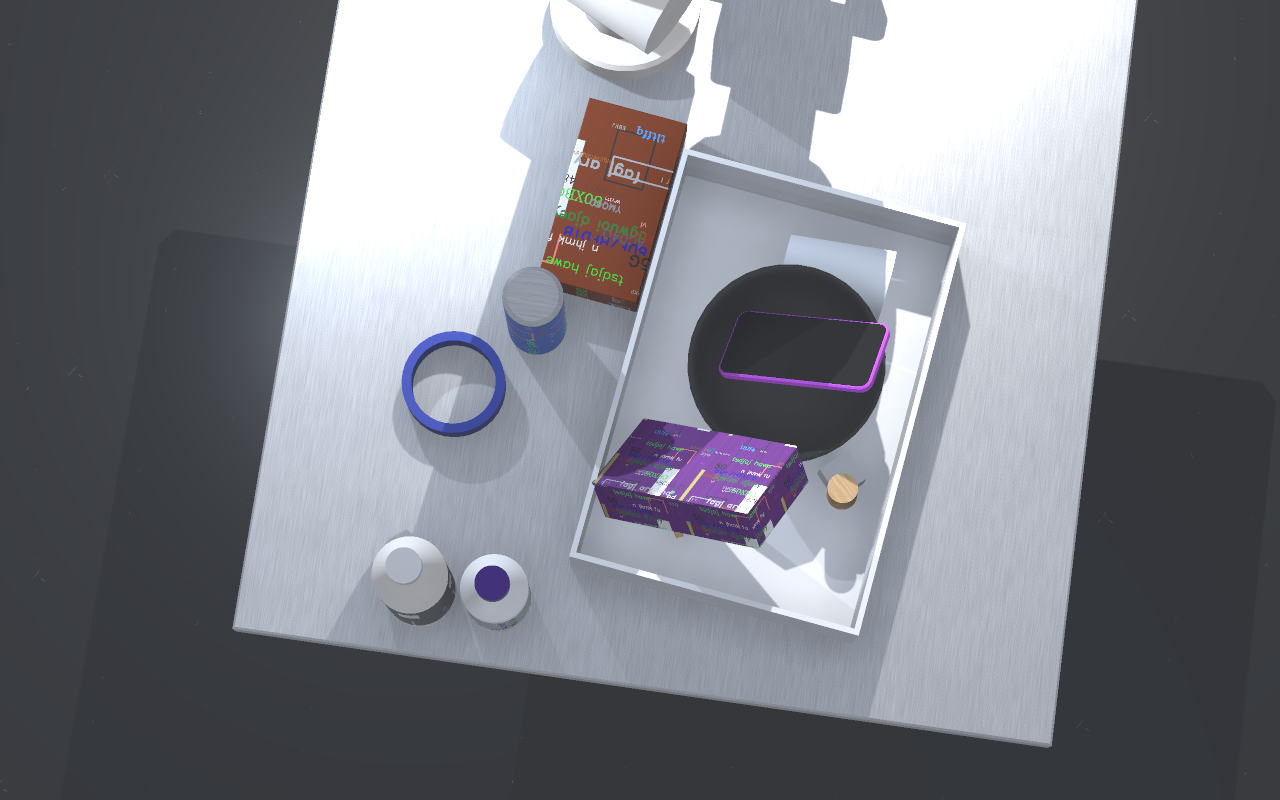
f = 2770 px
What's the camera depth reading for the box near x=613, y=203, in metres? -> 2.50 m.
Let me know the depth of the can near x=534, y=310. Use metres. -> I'd say 2.39 m.
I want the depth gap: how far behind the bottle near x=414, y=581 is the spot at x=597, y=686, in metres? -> Something like 0.98 m.
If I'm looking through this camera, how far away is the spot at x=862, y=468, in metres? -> Maybe 2.50 m.
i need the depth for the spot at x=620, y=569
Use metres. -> Close to 2.41 m.
